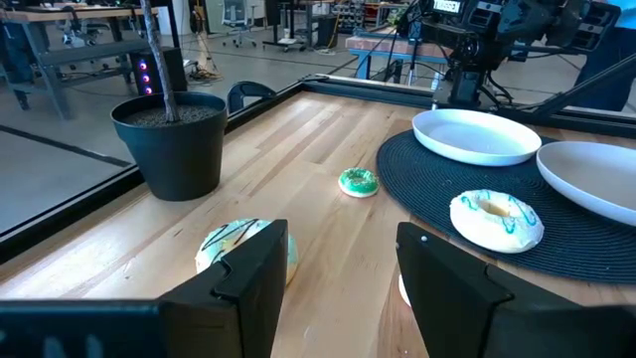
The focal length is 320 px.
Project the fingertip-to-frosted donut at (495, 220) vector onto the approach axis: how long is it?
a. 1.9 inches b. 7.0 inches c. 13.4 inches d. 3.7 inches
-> b.
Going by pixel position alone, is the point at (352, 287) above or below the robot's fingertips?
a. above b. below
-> b.
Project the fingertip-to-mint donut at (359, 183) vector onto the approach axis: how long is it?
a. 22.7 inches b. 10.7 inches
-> b.
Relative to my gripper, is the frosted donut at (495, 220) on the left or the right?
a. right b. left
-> a.
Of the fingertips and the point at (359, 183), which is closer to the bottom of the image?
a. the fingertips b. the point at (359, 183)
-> a.
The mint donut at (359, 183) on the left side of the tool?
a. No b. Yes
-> a.
